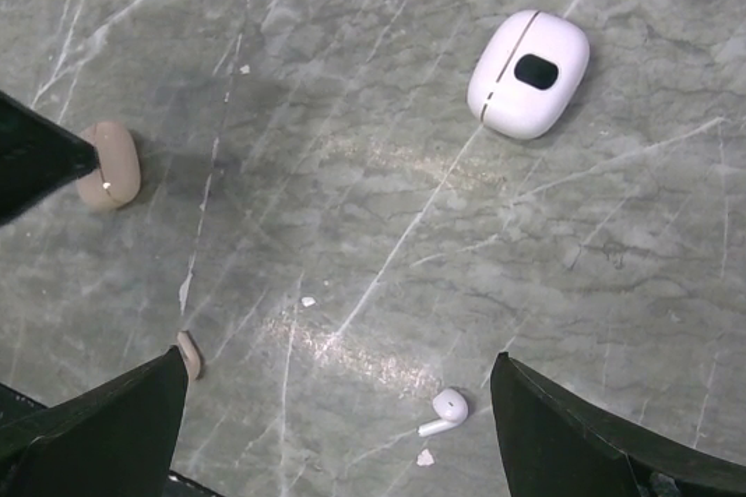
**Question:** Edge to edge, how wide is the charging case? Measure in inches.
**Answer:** The charging case: about 1.7 inches.

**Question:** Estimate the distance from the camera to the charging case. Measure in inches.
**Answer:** 9.4 inches, roughly.

